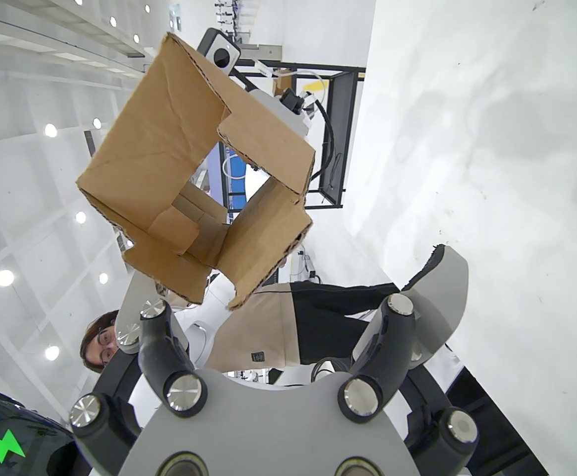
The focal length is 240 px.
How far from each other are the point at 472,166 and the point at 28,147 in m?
4.684

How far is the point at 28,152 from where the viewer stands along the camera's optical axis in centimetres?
287.0

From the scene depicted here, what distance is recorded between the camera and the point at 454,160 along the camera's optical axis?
36.0cm

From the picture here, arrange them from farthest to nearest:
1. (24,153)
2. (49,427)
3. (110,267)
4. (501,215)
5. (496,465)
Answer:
(110,267)
(24,153)
(496,465)
(49,427)
(501,215)

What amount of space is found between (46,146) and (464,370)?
500.8cm

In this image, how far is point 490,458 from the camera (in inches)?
22.57

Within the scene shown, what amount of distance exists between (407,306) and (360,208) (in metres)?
0.619

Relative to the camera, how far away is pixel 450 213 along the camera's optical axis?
1.237 ft

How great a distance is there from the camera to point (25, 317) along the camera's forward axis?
277.3cm

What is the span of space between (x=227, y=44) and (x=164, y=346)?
0.288 m

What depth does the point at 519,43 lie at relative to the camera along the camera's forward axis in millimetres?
244

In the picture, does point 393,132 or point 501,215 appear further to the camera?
point 393,132

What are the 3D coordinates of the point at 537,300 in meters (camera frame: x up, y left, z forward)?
(-0.073, -0.287, 0.262)

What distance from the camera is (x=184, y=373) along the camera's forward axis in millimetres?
65

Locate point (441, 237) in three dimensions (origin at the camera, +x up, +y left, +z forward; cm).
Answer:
(0.0, -25.5, 40.1)

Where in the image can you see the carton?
(159, 140)

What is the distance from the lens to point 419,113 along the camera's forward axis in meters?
0.422

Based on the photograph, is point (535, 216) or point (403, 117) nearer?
point (535, 216)
